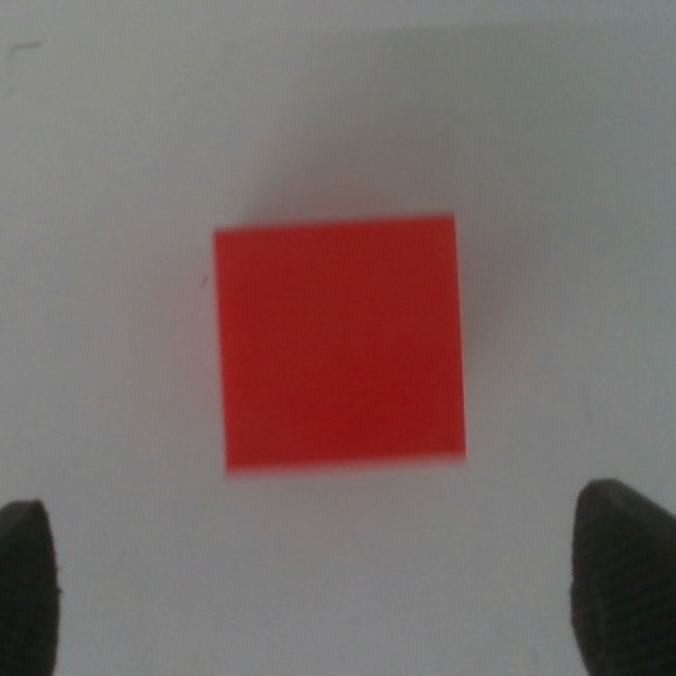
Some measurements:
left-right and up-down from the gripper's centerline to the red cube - 5 mm to the right, 10 mm up.
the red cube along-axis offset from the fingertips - 58 mm.
